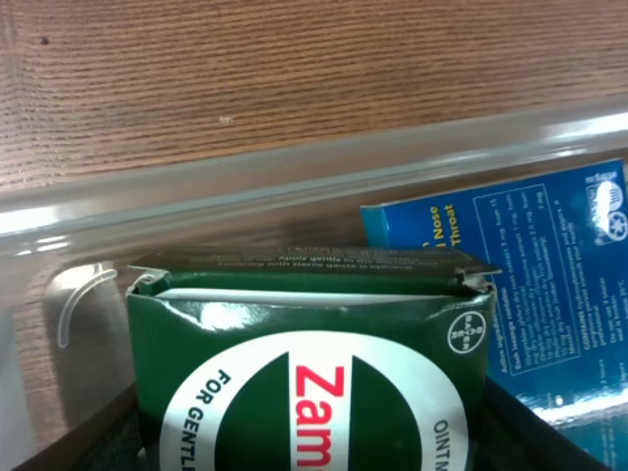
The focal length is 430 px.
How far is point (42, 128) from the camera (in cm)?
14.0
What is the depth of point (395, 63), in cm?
15.6
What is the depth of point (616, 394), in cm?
13.0
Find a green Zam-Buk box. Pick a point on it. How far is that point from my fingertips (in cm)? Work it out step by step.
Where the fingertips would meet: at (315, 386), depth ≈ 9.5 cm
Green Zam-Buk box: at (310, 347), depth ≈ 6.5 cm
Ahead = object depth - fingertip depth = 6.5 - 9.5 = -3.0 cm
Right of the fingertips ≈ 0.0 cm
Down from the fingertips ≈ -1.7 cm
Distance = √(ahead² + right² + down²) = √((-3.0)² + 0.0² + (-1.7)²) = 3.4 cm
